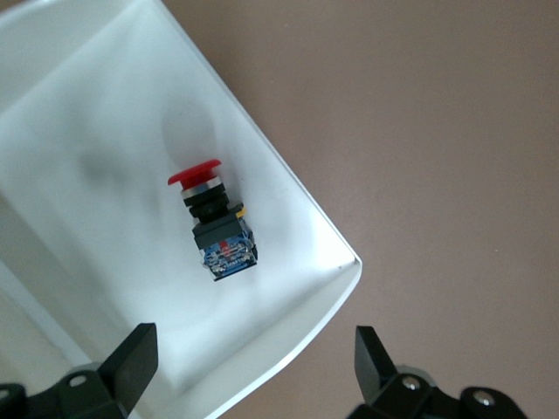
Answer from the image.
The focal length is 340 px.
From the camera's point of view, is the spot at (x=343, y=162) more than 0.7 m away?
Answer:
no
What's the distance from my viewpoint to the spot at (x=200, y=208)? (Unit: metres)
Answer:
~0.232 m
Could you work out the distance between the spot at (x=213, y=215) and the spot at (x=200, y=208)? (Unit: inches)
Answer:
~0.4 in
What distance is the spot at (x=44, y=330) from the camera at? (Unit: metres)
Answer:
~0.283 m
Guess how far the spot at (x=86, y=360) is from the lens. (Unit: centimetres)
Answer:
~29.3 cm
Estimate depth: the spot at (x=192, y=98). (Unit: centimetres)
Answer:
~27.9 cm
